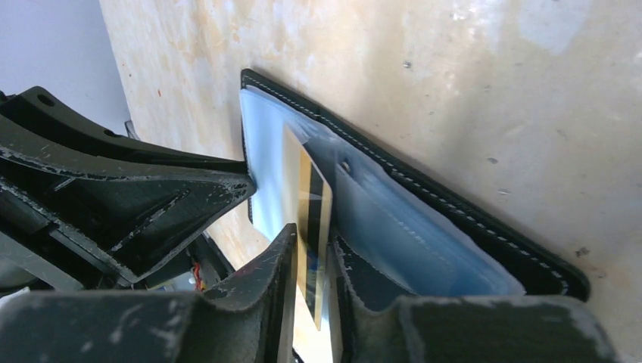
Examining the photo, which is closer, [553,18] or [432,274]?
[553,18]

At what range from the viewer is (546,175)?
0.075 m

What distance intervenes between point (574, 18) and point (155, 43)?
0.314 meters

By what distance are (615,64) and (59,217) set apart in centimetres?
19.7

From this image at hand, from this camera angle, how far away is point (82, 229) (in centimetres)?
15.4

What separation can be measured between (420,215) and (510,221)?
0.024 m

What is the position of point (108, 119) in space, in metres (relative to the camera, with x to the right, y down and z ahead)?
(-0.365, -0.110, 0.555)

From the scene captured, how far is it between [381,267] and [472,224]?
4.2 centimetres

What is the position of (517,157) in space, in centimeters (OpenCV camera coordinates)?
(4.8, -0.6, 7.9)

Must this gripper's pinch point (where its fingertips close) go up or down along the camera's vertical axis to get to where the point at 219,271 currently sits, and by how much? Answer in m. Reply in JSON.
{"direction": "down", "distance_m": 0.070}

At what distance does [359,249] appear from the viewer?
0.128 metres

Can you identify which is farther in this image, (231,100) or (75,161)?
(231,100)

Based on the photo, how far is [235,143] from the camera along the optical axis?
0.216m

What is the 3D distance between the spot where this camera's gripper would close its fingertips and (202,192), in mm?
66

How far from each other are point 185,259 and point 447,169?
355 millimetres

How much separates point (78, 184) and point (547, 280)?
18.4 cm

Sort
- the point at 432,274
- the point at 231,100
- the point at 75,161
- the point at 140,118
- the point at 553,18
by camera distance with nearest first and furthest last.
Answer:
1. the point at 553,18
2. the point at 432,274
3. the point at 75,161
4. the point at 231,100
5. the point at 140,118

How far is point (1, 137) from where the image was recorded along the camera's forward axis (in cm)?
13.1

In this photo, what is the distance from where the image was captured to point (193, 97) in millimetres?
253

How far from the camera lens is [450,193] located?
0.094 m

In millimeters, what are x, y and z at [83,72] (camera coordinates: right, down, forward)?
(-367, -173, 500)

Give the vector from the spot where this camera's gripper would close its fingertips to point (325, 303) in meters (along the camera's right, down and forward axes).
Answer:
(0.006, 0.034, 0.000)

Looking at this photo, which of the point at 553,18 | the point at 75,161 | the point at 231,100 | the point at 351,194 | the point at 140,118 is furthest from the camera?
the point at 140,118

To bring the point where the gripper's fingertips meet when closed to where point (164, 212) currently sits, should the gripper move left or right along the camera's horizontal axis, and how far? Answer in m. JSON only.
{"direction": "left", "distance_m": 0.078}

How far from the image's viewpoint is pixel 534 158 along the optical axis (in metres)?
0.076

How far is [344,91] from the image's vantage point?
0.392ft

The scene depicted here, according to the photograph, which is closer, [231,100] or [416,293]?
[416,293]
